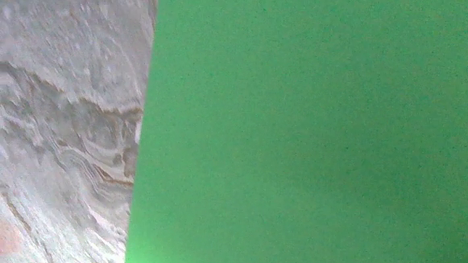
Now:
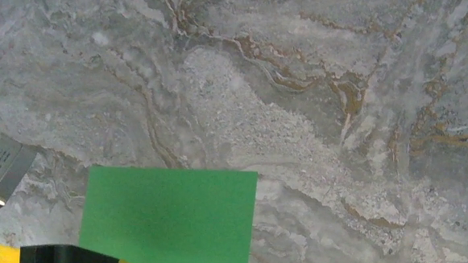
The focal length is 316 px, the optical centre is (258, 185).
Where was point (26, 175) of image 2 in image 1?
[3, 107]
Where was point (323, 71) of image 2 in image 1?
out of view
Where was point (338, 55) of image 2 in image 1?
out of view
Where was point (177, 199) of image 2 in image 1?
[216, 176]
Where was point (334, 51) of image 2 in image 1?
out of view
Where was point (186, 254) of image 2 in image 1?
out of view
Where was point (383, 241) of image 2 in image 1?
out of view
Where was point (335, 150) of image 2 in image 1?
out of view
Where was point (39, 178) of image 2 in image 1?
[17, 114]
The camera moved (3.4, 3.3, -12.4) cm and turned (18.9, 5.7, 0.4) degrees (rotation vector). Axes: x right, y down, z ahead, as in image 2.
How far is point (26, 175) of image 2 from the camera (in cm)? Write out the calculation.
Same point in image 1: (3, 107)
Lens distortion: small
With the camera's turn undone = (3, 107) rotated by (-18.9, -5.7, -0.4) degrees = (-46, 213)
Parallax in x = -46 − 26 = -72 px
Pixels from centre = -46 − 258 = -304 px
Depth = (focal length × move right − pixels from centre × move ahead) / parallax = (316 × 3.4 − (-304) × (-12.4)) / (-72) = (1074.4 − 3769.6) / (-72) = -2695.2 / (-72) = 37.4 cm
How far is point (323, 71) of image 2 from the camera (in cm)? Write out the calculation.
Same point in image 1: out of view, so can't triangulate
Depth by eye ≈ 22.2 cm
